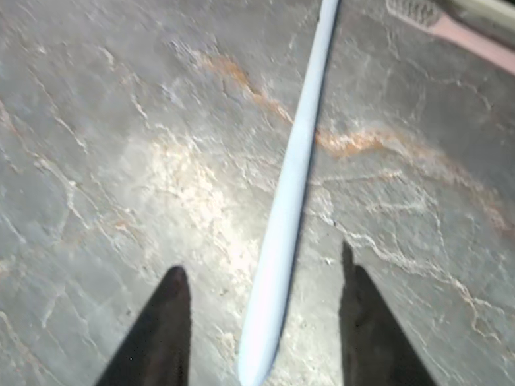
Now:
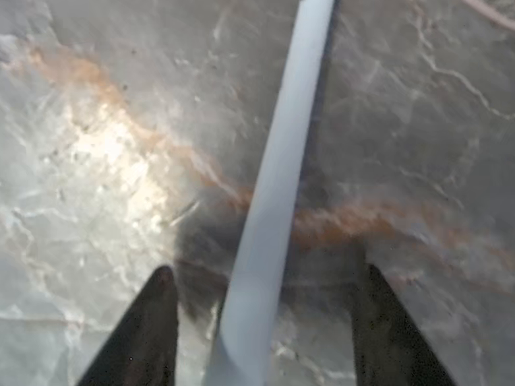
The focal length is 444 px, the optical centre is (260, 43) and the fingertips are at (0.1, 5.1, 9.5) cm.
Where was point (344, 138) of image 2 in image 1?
[354, 95]
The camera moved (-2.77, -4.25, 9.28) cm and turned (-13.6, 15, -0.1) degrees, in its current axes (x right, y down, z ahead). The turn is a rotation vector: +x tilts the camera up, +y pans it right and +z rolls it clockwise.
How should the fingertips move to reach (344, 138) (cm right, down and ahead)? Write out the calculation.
Match in image 1: (354, 95)
Lens distortion: small
With the camera's turn undone = (354, 95) rotated by (13.6, -15, 0.1) degrees = (236, -11)
Parallax in y = -11 - 138 = -149 px
Pixels from centre = -11 - 43 = -54 px
Depth = (focal length · move down - pixels from centre · move ahead) / parallax = (444 · (-4.25) - (-54) · 9.28) / (-149) = (-1887 - (-501.12)) / (-149) = -1385.88 / (-149) = 9.3 cm
Right of the camera = (x - centre x) · depth / focal length = (344 - 260) · 9.3 / 444 = 1.8 cm
Down from the camera = (y - centre y) · depth / focal length = (138 - 43) · 9.3 / 444 = 2.0 cm
Offset = (right, down, depth) - fingertips = (1.8, 2.0, 9.3) - (0.1, 5.1, 9.5) = (1.7, -3.1, -0.2) cm
Between the fingers? no
